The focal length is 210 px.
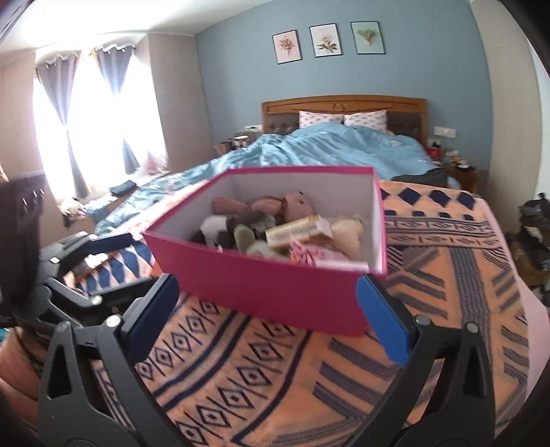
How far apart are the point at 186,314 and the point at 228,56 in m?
2.929

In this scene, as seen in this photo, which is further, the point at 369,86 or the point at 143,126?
the point at 143,126

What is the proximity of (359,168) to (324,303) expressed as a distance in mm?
239

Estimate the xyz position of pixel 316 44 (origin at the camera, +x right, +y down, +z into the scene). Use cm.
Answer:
(51.5, -178.1, 162.0)

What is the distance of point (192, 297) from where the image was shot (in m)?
0.279

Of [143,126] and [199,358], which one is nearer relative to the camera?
[199,358]

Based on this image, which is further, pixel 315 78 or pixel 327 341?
pixel 315 78

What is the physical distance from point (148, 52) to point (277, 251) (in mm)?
2860

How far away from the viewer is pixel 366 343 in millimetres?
179

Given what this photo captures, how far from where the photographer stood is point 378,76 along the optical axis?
1502 millimetres

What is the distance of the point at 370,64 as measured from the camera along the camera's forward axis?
1.474 meters

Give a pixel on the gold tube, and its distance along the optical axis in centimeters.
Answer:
(296, 230), 24.9 centimeters

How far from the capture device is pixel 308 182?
37.5 centimetres

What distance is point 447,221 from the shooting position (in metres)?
0.304

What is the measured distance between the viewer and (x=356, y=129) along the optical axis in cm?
146.3

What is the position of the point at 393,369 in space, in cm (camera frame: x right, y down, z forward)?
(12.7, 15.5, 14.1)

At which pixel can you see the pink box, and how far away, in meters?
[261, 285], 0.195 meters

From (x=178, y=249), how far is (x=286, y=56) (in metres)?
2.442

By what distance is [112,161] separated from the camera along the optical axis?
1.958 metres
